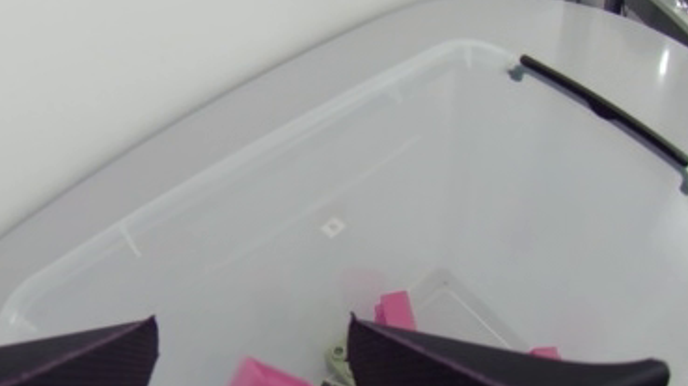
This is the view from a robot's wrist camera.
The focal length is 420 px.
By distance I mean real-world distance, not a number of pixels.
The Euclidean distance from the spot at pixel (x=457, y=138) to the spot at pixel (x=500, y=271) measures eleven centimetres.
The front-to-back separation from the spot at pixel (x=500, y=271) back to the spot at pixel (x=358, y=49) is twenty-eight centimetres.
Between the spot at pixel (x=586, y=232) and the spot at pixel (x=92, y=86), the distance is forty-eight centimetres.
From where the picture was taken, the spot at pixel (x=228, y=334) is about twenty-one centimetres away.
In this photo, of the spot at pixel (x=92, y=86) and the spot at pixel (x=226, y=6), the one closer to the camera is the spot at pixel (x=92, y=86).
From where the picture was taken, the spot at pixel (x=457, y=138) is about twenty-six centimetres away.
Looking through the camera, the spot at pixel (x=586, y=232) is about twenty-two centimetres away.
